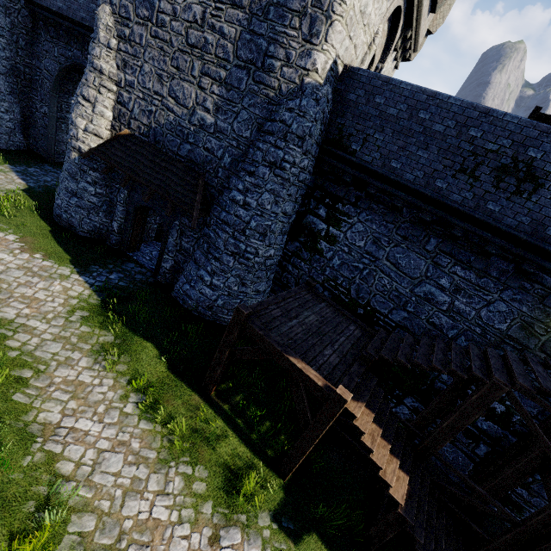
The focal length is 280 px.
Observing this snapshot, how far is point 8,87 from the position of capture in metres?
16.9

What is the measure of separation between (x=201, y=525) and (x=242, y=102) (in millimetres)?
11616

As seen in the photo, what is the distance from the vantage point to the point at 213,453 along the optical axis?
690cm

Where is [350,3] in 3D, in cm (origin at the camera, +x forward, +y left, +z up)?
(768, -210, 757)

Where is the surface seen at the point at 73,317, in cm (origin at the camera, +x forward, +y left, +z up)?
(906, 664, -137)

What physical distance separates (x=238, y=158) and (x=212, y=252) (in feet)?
11.6

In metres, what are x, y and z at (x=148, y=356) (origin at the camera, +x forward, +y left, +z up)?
(8.50, 3.92, -2.51)

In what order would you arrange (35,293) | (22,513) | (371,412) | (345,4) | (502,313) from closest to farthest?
1. (22,513)
2. (371,412)
3. (345,4)
4. (502,313)
5. (35,293)

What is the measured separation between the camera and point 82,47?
15555 millimetres

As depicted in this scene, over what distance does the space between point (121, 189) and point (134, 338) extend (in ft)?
24.5

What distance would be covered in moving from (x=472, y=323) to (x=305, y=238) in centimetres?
653

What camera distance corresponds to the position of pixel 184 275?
11.6 meters

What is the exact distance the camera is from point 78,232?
43.1 ft

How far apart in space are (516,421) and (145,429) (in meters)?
10.9

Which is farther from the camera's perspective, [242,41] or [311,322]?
[242,41]

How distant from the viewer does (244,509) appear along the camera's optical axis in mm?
6102

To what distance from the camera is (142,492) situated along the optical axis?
18.9ft

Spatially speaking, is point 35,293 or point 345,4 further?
point 35,293

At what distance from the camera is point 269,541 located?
18.8 ft

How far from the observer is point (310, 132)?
28.8 ft

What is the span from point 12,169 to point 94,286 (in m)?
11.8

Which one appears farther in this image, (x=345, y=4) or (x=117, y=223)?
(x=117, y=223)

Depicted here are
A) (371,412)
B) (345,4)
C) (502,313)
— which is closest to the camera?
(371,412)
